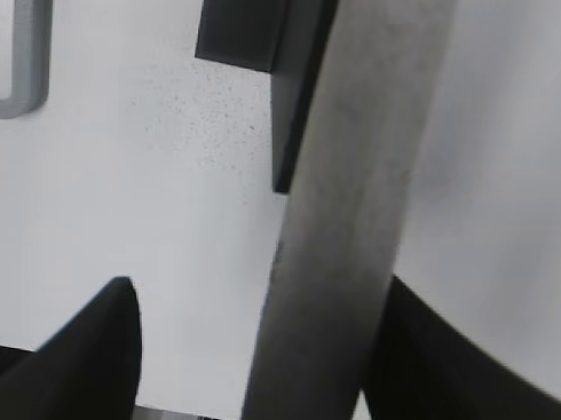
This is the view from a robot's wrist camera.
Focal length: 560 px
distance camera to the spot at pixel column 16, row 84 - 8.5 in
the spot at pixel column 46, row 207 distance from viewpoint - 9.6 in
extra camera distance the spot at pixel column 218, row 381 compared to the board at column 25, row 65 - 3.1 in
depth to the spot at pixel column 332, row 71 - 3.2 in
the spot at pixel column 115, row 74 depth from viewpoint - 8.6 in
